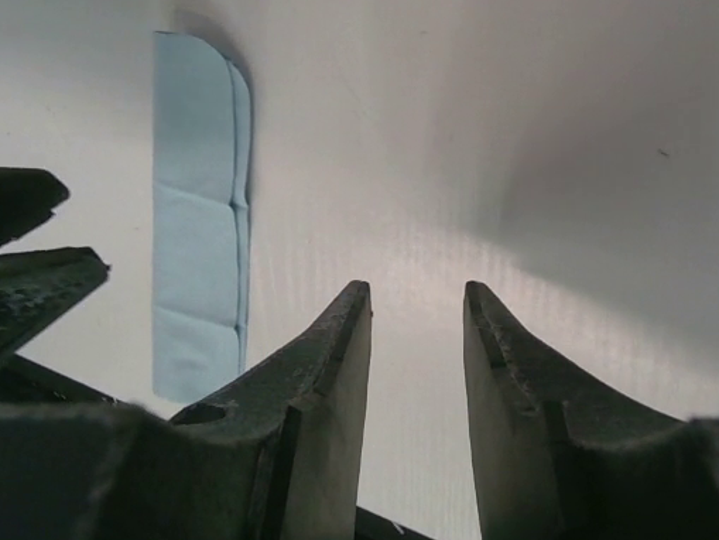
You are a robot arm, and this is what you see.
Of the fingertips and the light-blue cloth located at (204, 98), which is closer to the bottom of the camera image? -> The fingertips.
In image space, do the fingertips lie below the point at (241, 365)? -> No.
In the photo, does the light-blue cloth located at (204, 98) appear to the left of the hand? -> Yes.
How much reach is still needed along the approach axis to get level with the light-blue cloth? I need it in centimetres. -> 7.7
